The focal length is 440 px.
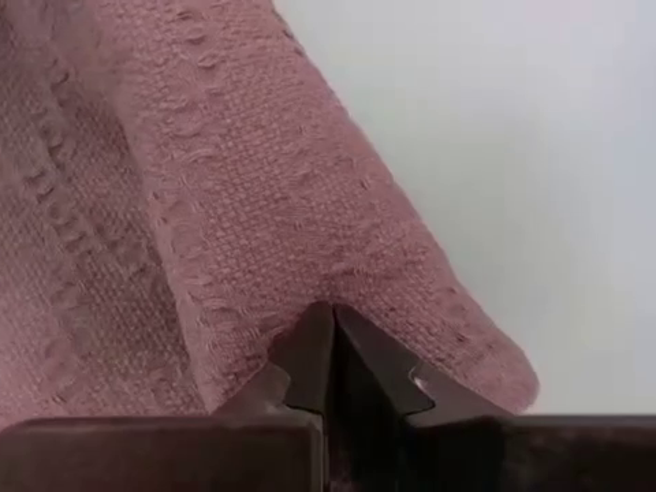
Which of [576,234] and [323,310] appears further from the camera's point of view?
[576,234]

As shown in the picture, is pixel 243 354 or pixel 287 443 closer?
pixel 287 443

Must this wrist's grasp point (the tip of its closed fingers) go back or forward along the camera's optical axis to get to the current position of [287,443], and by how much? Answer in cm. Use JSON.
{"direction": "back", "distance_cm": 7.5}

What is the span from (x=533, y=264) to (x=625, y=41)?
7.4 centimetres

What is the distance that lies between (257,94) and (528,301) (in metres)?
0.100

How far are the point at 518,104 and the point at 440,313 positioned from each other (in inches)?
3.00

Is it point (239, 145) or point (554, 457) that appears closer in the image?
point (554, 457)

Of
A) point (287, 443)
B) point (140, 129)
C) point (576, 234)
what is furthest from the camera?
point (576, 234)

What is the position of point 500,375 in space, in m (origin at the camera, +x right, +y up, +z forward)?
(0.038, -0.029, 0.101)

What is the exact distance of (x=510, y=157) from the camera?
13.8 cm

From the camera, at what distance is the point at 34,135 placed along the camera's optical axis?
0.361 ft

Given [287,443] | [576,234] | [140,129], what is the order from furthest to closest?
[576,234]
[140,129]
[287,443]

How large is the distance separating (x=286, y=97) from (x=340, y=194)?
0.085ft

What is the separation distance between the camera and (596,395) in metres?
0.141

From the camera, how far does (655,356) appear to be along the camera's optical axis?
0.144 m

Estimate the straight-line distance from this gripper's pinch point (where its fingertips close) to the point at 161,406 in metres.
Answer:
0.050

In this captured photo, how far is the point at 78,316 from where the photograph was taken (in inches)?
4.46

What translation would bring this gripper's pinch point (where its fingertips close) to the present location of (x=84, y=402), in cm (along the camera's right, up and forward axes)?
(-6.5, -2.2, 0.2)

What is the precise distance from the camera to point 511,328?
138 millimetres

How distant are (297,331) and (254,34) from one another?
68 millimetres

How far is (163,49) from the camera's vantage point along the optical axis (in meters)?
0.097

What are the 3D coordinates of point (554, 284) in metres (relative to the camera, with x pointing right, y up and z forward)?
(0.068, -0.012, 0.140)

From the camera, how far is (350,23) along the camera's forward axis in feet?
0.430

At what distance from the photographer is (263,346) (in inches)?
4.00

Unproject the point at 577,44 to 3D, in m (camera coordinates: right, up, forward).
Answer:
(0.075, 0.061, 0.141)

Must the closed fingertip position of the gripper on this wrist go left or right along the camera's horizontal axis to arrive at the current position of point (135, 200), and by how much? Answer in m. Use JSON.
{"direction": "left", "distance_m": 0.051}

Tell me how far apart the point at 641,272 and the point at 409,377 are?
112 millimetres
